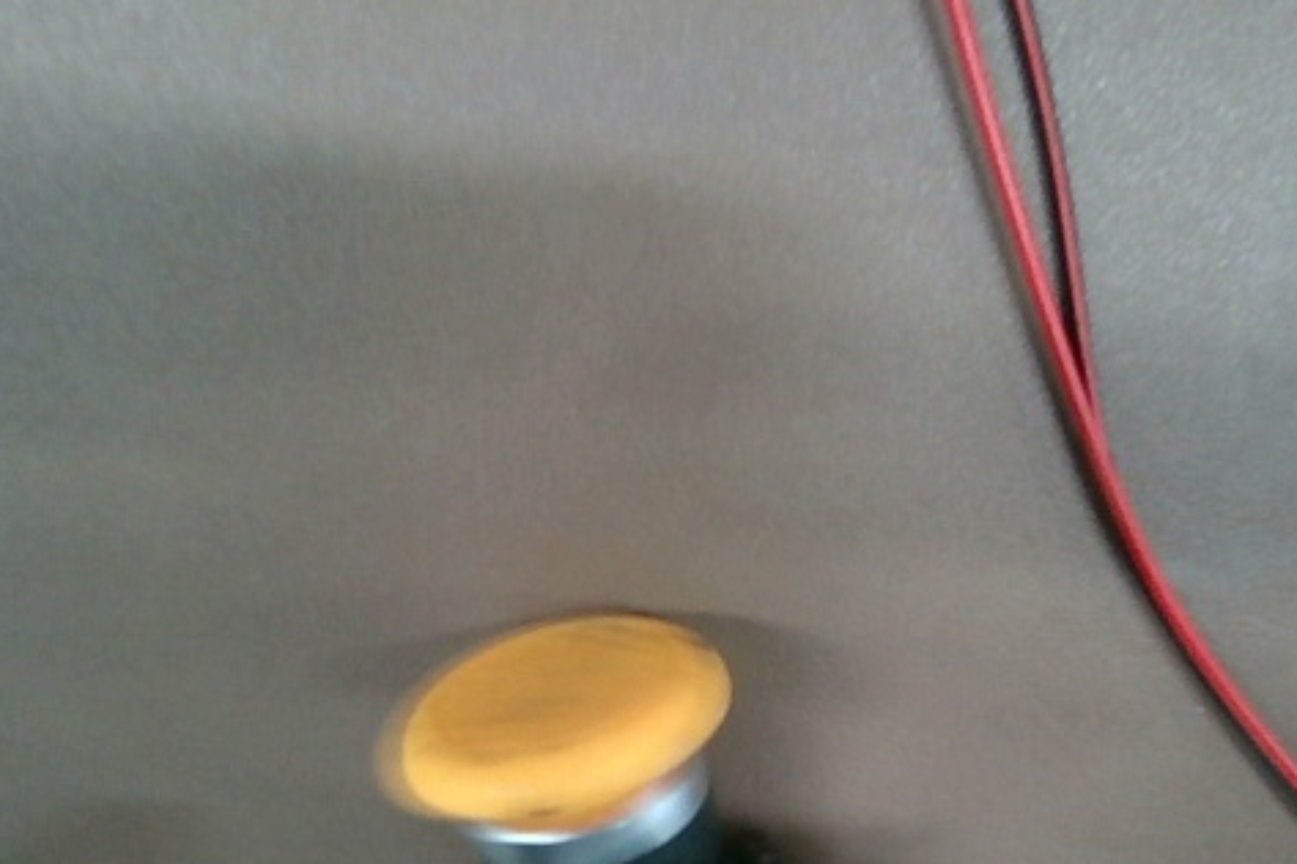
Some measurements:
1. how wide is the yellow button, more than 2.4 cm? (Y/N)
Y.
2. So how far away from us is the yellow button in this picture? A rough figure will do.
12 cm.
